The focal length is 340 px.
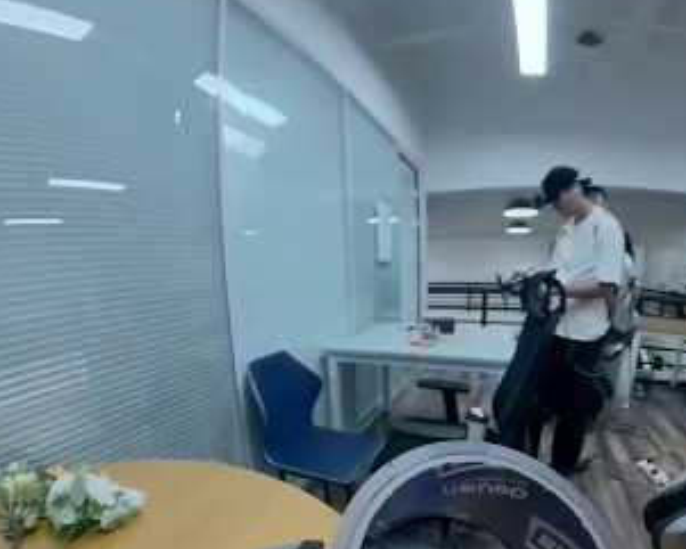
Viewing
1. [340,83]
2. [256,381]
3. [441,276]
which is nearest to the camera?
[256,381]

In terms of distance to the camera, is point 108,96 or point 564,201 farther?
point 564,201

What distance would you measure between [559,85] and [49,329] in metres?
4.698

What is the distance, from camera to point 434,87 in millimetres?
4070

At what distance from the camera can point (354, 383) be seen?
2.141 metres

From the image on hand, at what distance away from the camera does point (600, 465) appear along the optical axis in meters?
1.591

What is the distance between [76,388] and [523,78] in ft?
15.295

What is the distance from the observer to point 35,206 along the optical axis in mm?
688

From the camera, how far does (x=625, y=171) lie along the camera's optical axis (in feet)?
10.644

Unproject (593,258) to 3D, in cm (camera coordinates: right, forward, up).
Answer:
(113.8, 142.1, 12.7)

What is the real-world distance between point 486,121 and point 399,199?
62.19 inches

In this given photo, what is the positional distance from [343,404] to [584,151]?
3726 mm

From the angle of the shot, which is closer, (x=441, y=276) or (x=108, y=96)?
(x=108, y=96)

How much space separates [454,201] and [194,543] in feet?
16.117

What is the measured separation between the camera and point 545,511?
9.0cm

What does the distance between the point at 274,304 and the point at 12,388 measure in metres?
1.058

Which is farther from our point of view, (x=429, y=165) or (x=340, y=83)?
(x=429, y=165)

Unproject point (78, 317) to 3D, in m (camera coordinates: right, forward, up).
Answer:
(-0.685, 0.759, -0.077)

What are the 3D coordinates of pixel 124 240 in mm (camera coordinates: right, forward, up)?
(-620, 907, 125)

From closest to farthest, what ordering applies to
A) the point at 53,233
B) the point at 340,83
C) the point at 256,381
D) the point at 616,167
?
the point at 53,233
the point at 256,381
the point at 340,83
the point at 616,167

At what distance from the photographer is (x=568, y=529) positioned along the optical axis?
84 mm

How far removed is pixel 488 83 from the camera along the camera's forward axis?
3775mm

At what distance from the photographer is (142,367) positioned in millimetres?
906
